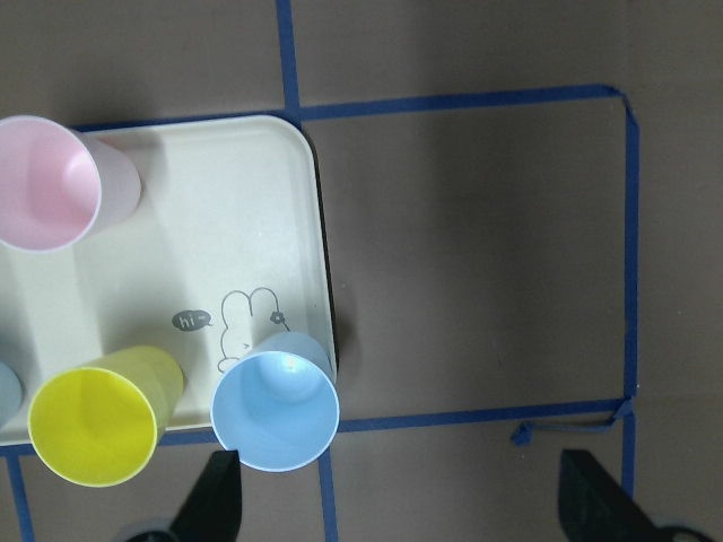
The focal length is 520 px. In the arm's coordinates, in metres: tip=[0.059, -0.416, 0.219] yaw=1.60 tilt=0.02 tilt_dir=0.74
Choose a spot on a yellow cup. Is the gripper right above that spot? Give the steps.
Yellow cup: at (98, 417)
Where the gripper would land: (378, 309)
Offset right in the image ≈ -0.193 m
Offset up in the image ≈ -0.062 m
Image right, in the arm's axes = (cos(yaw), sin(yaw)) = (cos(1.60), sin(1.60)) = (-0.029, 1.000)
Image up, in the arm's axes = (-sin(yaw), cos(yaw)) = (-1.000, -0.029)
Move = offset right * image right + offset up * image up = -0.193 * (-0.029, 1.000) + (-0.062) * (-1.000, -0.029) = (0.068, -0.191) m
New position = tip + move = (0.059, -0.416) + (0.068, -0.191) = (0.127, -0.607) m
Length of the move = sqrt(0.068^2 + (-0.191)^2) = 0.203 m
Lined up (within 0.02 m)? 0.203 >= 0.02, so no
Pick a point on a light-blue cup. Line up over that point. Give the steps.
Light-blue cup: at (275, 403)
Where the gripper would land: (378, 309)
Offset right in the image ≈ -0.077 m
Offset up in the image ≈ -0.065 m
Image right, in the arm's axes = (cos(yaw), sin(yaw)) = (cos(1.60), sin(1.60)) = (-0.029, 1.000)
Image up, in the arm's axes = (-sin(yaw), cos(yaw)) = (-1.000, -0.029)
Move = offset right * image right + offset up * image up = -0.077 * (-0.029, 1.000) + (-0.065) * (-1.000, -0.029) = (0.067, -0.075) m
New position = tip + move = (0.059, -0.416) + (0.067, -0.075) = (0.126, -0.491) m
Length of the move = sqrt(0.067^2 + (-0.075)^2) = 0.101 m
Lined up before the move (within 0.02 m)? 0.101 >= 0.02, so no
